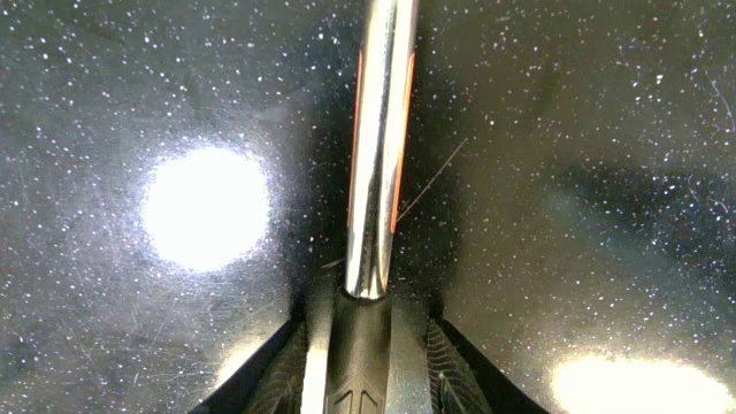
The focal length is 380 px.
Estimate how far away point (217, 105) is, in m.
0.08
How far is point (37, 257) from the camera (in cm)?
9.1
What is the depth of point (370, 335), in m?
0.09
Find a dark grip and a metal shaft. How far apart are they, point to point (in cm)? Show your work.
Dark grip: pixel (361, 321), depth ≈ 8.7 cm
Metal shaft: pixel (386, 52), depth ≈ 7.0 cm
Gap in the image plane ≈ 5.5 cm
Depth gap = 8.7 - 7.0 = 1.7 cm
Straight-line distance = √(gap in the image plane² + depth gap²) = √(5.5² + 1.7²) = 5.8 cm
